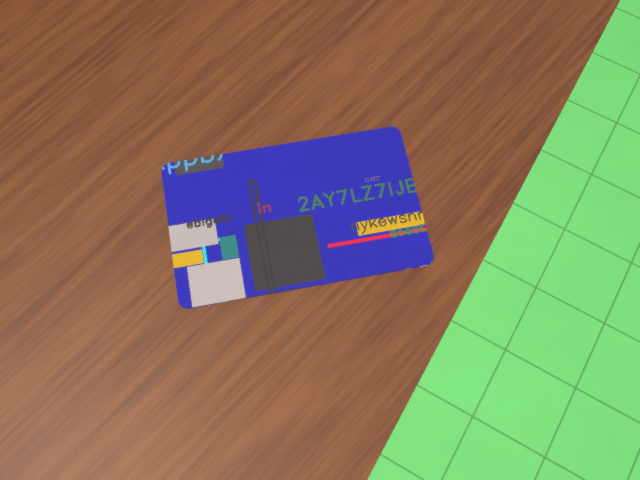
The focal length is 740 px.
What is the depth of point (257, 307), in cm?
24.1
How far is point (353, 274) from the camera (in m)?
0.245
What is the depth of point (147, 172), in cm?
25.9
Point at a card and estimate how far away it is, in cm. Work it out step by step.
Position in the image: (293, 217)
Opposite edges: (170, 237), (416, 193)
Span in pixels = √((416 - 170)² + (237 - 193)²) = 250 px
True span ≈ 8.5 cm
Distance from the camera = focal length × true span / span in pixels = 740 × 8.5 / 250 = 25.2 cm
